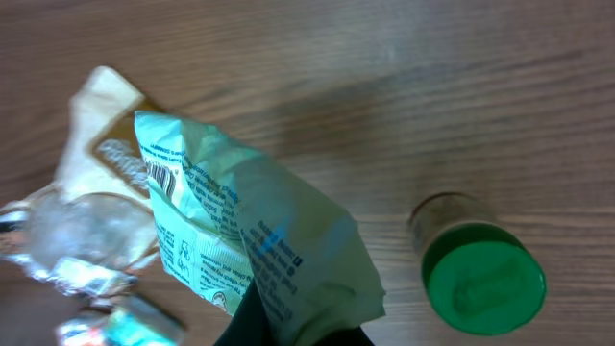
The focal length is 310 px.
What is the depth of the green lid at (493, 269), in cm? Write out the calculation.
Actual size ≈ 6.4 cm
Edges: (444, 319), (520, 243)
Apparent size = √((520 - 444)² + (319 - 243)²) = 107 px
Distance from the camera = focal length · actual size / apparent size = 310 · 6.4 / 107 = 18.5 cm
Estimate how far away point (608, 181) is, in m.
0.232
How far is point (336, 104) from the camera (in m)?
0.253
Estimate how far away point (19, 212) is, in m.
0.292
